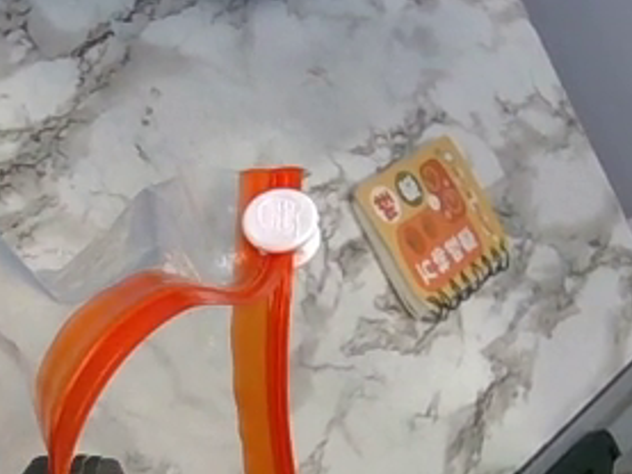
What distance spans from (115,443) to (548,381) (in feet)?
1.063

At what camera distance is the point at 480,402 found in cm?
58.6

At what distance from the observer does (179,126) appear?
0.491 m

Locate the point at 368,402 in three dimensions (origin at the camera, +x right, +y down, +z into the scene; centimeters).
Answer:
(2.6, 8.6, 52.1)

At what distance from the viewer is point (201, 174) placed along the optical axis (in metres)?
0.486

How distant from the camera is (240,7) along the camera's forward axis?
553mm

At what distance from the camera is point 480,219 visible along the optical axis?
625 millimetres

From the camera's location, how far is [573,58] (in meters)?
0.808

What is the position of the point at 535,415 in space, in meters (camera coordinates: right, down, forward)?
(0.128, 0.109, 0.619)

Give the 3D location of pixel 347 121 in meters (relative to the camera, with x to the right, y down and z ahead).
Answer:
(0.015, -0.064, 0.585)

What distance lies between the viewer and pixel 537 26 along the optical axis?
813mm

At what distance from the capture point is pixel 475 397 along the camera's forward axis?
23.03 inches

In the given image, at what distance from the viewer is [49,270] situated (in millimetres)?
409
